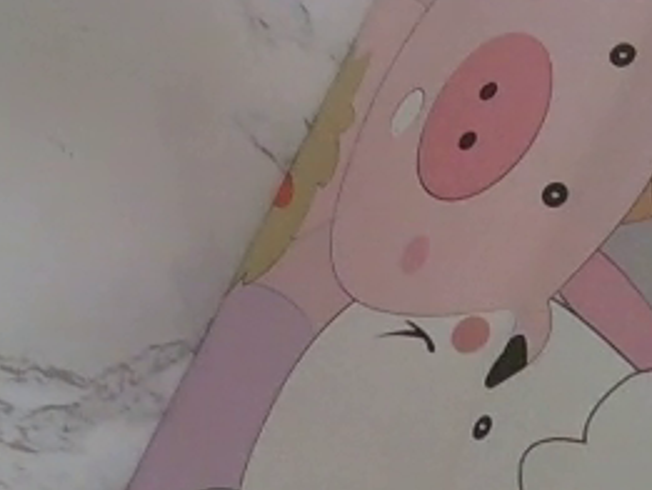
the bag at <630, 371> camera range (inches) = 4.6
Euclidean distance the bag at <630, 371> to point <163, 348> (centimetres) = 7.8
